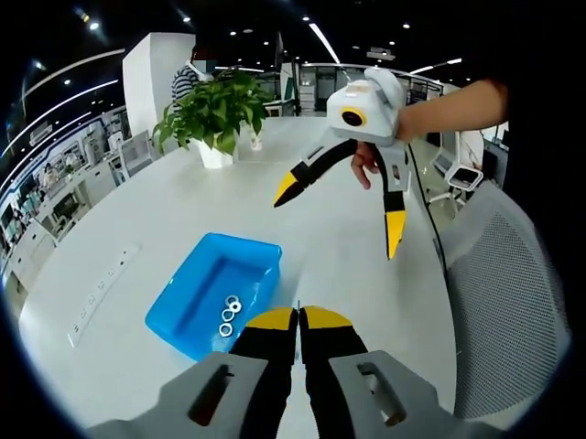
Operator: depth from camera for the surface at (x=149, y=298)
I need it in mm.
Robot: 223
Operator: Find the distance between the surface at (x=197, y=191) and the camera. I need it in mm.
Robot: 490
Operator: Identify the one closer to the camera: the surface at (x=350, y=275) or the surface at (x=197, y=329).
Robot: surface at (x=197, y=329)
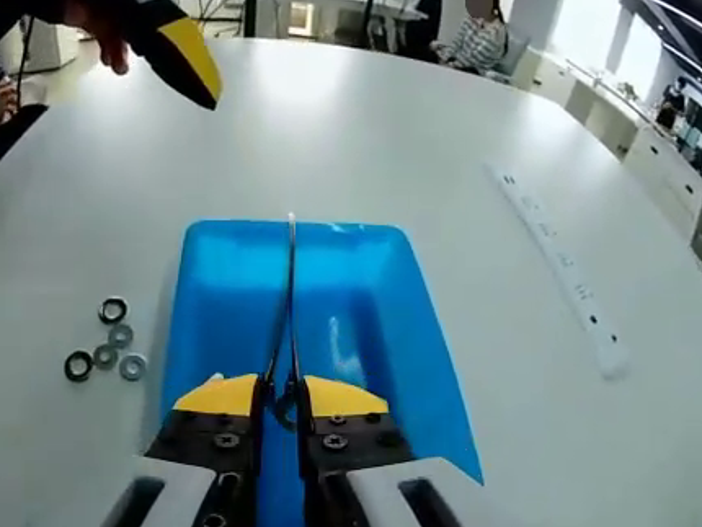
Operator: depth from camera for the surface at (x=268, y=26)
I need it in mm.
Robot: 1819
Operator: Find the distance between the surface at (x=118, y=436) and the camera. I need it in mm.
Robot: 129
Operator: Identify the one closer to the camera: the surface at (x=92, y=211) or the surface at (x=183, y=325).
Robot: surface at (x=183, y=325)
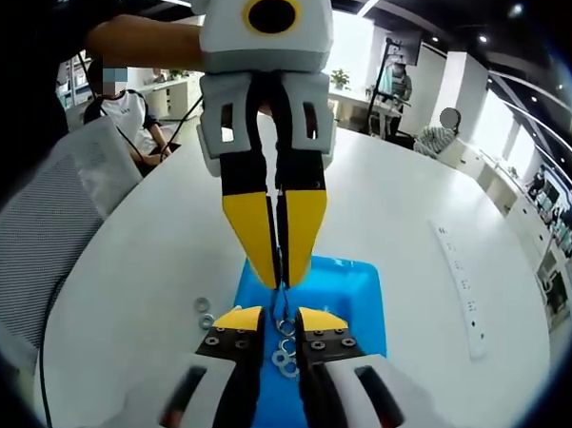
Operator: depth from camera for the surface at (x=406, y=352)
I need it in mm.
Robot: 152
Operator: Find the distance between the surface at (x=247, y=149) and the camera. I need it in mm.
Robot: 95
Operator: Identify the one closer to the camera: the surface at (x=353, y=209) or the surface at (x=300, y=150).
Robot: surface at (x=300, y=150)
